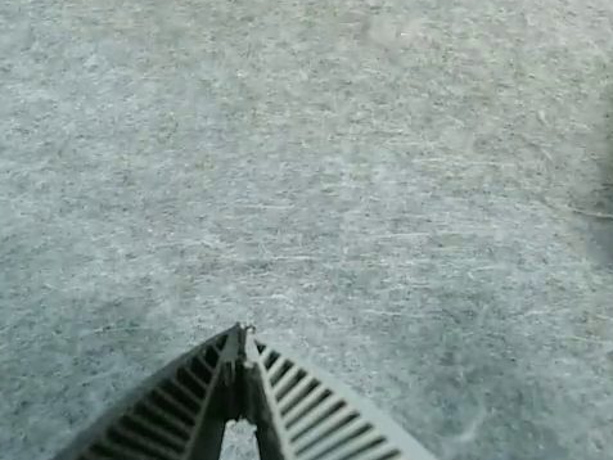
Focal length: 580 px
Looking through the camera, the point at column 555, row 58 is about 30.5 centimetres away.
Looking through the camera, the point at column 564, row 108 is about 28.2 centimetres away.
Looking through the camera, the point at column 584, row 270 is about 22.6 centimetres away.
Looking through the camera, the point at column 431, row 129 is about 26.6 centimetres away.
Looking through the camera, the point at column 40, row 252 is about 20.8 centimetres away.
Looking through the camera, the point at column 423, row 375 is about 19.4 centimetres away.
